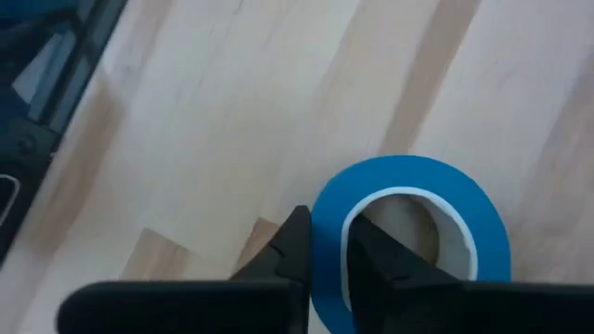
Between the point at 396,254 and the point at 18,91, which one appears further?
the point at 18,91

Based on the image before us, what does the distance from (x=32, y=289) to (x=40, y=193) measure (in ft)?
0.141

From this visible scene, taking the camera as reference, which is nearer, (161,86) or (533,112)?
(533,112)

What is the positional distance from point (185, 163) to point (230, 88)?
0.123 feet

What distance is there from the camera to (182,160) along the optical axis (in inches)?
5.12

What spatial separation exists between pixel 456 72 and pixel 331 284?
0.093 m

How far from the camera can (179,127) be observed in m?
0.131

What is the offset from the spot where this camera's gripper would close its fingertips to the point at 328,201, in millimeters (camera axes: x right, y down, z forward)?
(-1, -8, -15)

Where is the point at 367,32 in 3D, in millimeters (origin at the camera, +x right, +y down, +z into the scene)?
(28, -55, 123)

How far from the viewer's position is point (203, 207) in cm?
12.8

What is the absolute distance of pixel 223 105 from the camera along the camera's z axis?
0.129 metres

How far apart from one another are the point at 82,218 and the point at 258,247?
0.269 ft

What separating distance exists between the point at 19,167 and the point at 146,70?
0.221ft

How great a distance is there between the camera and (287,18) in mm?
128

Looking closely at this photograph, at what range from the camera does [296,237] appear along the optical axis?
7.9 centimetres

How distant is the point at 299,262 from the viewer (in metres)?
0.067

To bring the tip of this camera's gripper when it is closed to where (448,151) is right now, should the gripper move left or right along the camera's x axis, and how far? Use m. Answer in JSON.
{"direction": "right", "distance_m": 0.048}

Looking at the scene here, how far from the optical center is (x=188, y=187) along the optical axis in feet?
0.424

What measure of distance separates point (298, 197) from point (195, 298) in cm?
8.8

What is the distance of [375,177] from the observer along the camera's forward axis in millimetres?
95

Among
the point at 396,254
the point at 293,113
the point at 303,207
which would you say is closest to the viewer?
the point at 396,254

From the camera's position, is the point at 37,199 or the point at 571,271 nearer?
the point at 571,271

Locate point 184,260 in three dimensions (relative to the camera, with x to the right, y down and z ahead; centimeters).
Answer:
(-4.8, 3.9, 12.8)

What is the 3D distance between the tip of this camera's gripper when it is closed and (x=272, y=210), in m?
0.026

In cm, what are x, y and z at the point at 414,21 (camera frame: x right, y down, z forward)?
(4.7, -5.9, 12.1)

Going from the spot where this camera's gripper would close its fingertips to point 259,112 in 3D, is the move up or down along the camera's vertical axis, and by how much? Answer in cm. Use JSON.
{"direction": "up", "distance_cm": 4.2}

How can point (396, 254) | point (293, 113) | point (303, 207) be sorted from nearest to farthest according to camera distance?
point (396, 254) < point (303, 207) < point (293, 113)
